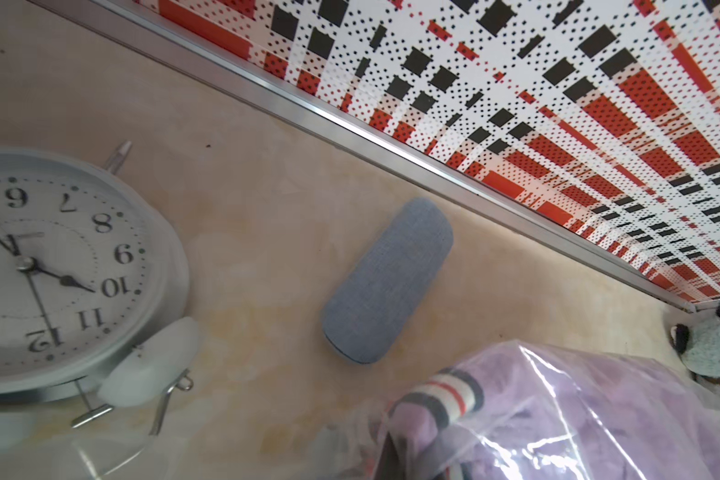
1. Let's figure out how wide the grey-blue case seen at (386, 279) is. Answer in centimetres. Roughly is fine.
6
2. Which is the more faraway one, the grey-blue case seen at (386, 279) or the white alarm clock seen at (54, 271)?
grey-blue case
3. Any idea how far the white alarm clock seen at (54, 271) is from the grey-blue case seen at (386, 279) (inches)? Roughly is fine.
7
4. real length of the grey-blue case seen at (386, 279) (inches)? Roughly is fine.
6
